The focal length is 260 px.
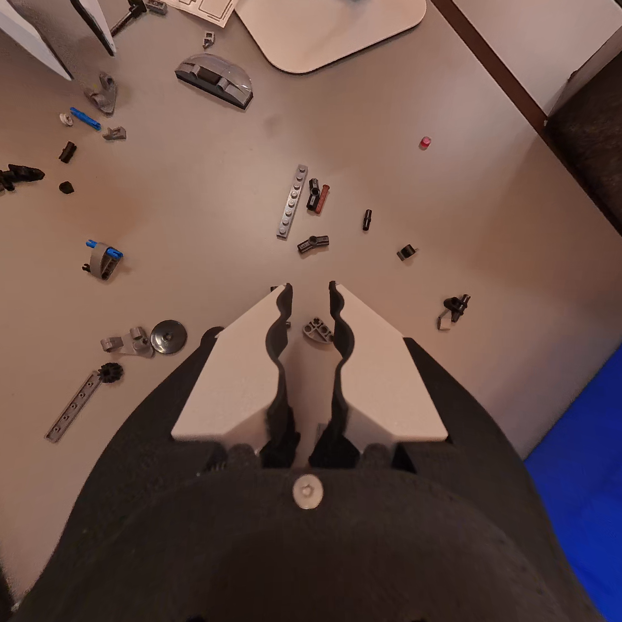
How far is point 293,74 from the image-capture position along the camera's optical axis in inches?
9.13

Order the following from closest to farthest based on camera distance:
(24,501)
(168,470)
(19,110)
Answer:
(168,470)
(24,501)
(19,110)

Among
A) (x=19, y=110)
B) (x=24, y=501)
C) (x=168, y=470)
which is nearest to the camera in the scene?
(x=168, y=470)

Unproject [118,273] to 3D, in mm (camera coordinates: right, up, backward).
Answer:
(-142, 28, -192)

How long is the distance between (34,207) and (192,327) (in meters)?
0.15

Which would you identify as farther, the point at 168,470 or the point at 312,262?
the point at 312,262

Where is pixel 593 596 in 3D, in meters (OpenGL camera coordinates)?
(0.115, -0.116, -0.106)

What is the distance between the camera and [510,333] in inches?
7.98

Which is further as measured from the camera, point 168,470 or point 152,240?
point 152,240

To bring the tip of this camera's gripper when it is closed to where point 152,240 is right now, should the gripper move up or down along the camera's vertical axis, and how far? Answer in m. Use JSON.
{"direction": "up", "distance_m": 0.039}

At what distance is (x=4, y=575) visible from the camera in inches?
6.13

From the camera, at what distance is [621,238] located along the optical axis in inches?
8.78

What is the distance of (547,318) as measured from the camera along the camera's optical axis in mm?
206

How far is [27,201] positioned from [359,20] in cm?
32.3

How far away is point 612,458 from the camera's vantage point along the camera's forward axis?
14.3 centimetres

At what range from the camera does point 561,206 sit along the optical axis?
225 millimetres

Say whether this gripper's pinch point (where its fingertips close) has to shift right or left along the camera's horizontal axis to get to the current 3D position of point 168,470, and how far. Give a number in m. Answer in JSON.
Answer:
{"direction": "left", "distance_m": 0.031}

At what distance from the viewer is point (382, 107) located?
0.23 meters

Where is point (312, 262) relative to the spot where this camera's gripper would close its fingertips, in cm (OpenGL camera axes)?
(0.1, 2.3, -5.1)

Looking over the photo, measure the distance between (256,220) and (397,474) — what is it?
19.6 centimetres

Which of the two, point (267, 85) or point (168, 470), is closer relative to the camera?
point (168, 470)

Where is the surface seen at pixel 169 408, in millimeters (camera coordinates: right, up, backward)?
(-37, -25, -68)

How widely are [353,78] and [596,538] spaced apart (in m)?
0.35

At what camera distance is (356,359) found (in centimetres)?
8.5

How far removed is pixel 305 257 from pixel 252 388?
0.14m

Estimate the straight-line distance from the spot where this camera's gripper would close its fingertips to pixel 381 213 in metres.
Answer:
0.11

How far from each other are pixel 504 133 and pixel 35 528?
1.503ft
